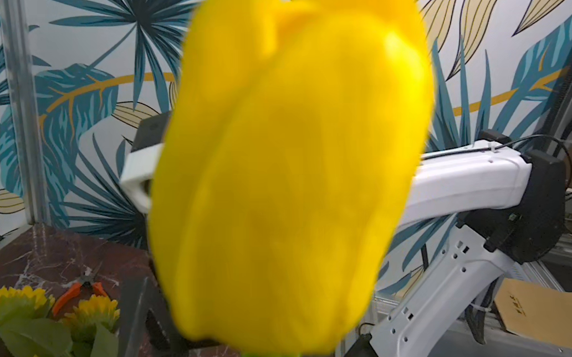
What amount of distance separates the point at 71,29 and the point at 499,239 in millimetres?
797

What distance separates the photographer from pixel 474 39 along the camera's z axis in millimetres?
643

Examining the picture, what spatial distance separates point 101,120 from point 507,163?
73.9 cm

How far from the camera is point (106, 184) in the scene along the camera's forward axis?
840 mm

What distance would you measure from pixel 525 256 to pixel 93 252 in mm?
787

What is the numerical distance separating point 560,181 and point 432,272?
0.165m

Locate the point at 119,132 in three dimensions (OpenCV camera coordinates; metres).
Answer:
(-0.359, -0.093, 0.786)

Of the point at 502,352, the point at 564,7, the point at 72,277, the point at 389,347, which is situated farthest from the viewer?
the point at 502,352

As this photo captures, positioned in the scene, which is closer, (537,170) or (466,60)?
(537,170)

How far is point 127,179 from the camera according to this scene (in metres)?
0.193

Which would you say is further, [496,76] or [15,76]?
[15,76]

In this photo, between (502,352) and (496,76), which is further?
(502,352)

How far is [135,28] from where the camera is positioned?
2.297 feet

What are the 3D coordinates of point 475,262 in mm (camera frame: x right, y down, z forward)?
(218, 91, 442)

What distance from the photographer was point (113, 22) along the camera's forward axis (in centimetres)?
70.1

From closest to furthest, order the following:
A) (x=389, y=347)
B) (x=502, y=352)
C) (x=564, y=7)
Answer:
1. (x=389, y=347)
2. (x=564, y=7)
3. (x=502, y=352)

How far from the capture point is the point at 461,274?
1.465 feet

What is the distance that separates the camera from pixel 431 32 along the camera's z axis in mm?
645

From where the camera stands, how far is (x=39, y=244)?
2.569ft

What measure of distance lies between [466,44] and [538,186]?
13.26 inches

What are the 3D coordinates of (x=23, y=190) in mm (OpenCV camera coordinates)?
(-615, 27, 836)

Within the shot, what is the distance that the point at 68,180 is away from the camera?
850 mm

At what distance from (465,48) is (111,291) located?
768 millimetres
